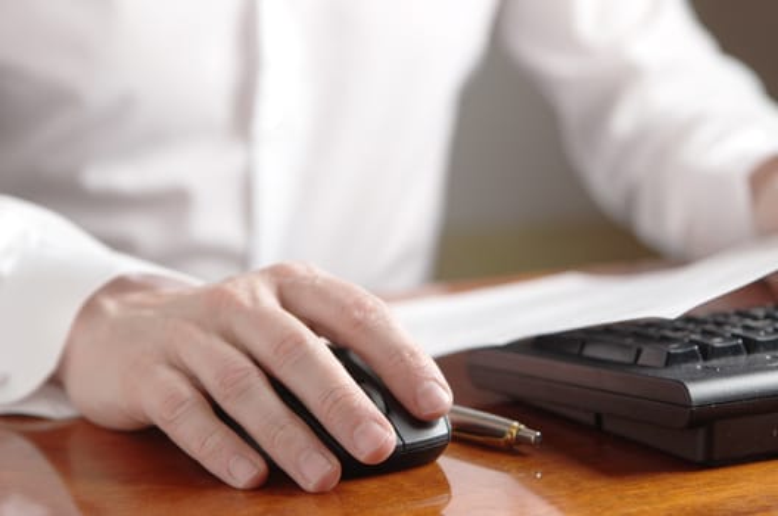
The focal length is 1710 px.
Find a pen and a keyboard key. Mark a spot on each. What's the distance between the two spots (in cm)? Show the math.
Pen: at (489, 429), depth ≈ 70.0 cm
Keyboard key: at (668, 354), depth ≈ 67.8 cm
Gap across the image ≈ 7.6 cm
Depth gap = 70.0 - 67.8 = 2.2 cm
Distance = sqrt(gap across the image^2 + depth gap^2) = sqrt(7.6^2 + 2.2^2) = 7.9 cm
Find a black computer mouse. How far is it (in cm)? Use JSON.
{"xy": [402, 422], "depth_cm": 66.7}
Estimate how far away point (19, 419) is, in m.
0.796
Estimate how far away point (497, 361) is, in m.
0.759
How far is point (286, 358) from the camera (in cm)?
68.5
